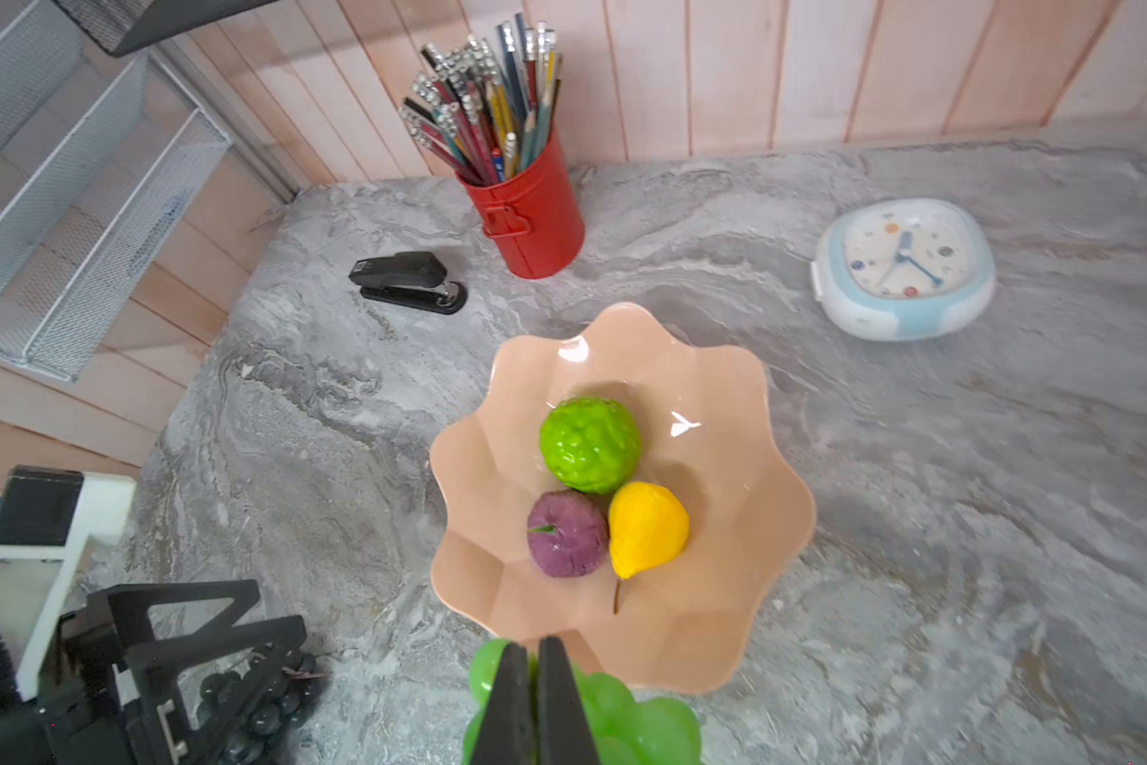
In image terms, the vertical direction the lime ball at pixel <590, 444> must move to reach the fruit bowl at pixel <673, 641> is down.
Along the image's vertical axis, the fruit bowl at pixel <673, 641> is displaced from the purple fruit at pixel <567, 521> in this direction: down.
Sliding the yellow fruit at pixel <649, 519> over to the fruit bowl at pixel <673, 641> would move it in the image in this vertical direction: down.
